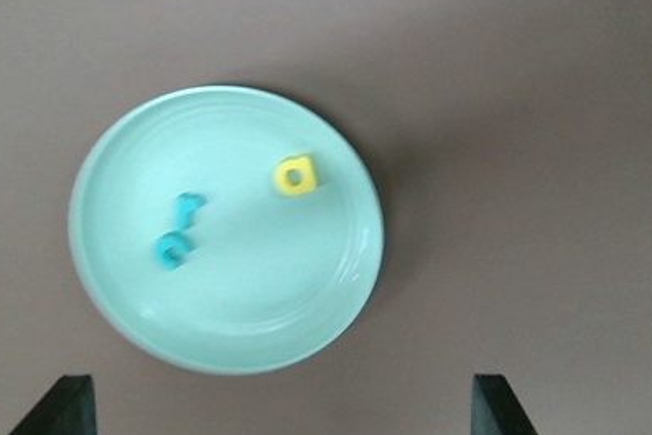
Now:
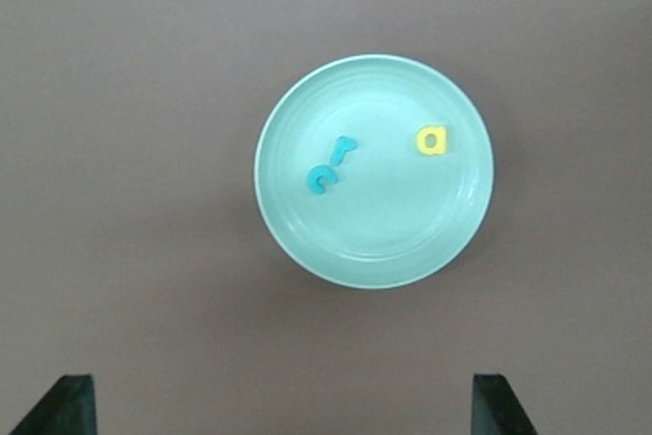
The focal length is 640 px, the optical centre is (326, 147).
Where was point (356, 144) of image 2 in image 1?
[203, 199]
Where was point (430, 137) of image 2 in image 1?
[292, 173]
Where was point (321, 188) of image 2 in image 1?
[175, 261]
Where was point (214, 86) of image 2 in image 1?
[12, 163]
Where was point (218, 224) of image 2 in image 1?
[70, 322]
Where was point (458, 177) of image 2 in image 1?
[342, 213]
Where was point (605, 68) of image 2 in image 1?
[508, 30]
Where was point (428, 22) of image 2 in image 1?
[256, 22]
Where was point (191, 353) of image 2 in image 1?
out of view
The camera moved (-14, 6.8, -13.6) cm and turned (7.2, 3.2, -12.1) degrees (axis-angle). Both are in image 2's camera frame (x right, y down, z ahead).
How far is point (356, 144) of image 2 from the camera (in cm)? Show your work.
Same point in image 1: (203, 199)
Lens distortion: small
Corrected for the turn = (203, 199) rotated by (-7.2, -3.2, 12.1) degrees = (146, 250)
Shift in x = 146 - 356 = -210 px
Pixels from centre = 146 - 326 = -180 px
Depth = (focal length * move right - pixels from centre * move ahead) / shift = (640 * (-14) - (-180) * (-13.6)) / (-210) = (-8960 - 2448) / (-210) = -11408 / (-210) = 54.3 cm
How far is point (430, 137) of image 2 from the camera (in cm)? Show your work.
Same point in image 1: (292, 173)
Lens distortion: small
Corrected for the turn = (292, 173) rotated by (-7.2, -3.2, 12.1) degrees = (242, 242)
Shift in x = 242 - 430 = -188 px
Pixels from centre = 242 - 326 = -84 px
Depth = (focal length * move right - pixels from centre * move ahead) / shift = (640 * (-14) - (-84) * (-13.6)) / (-188) = (-8960 - 1142.4) / (-188) = -10102.4 / (-188) = 53.7 cm
